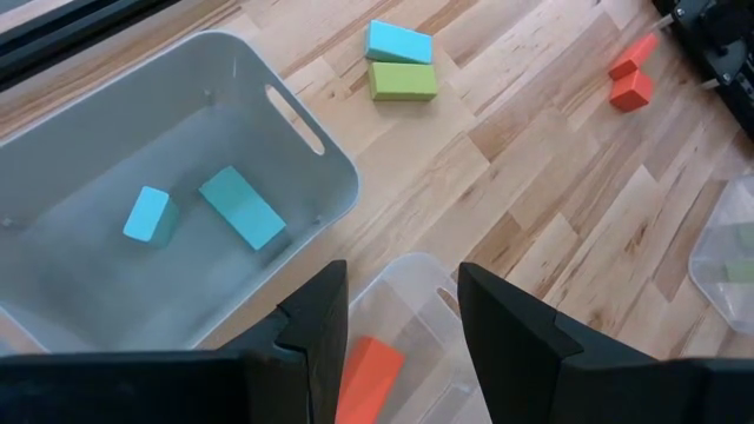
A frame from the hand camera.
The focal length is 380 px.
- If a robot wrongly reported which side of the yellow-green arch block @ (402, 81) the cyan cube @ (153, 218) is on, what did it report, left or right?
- right
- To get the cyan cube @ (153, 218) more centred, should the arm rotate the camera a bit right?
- no
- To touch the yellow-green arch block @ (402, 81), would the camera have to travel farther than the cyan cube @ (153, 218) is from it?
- yes
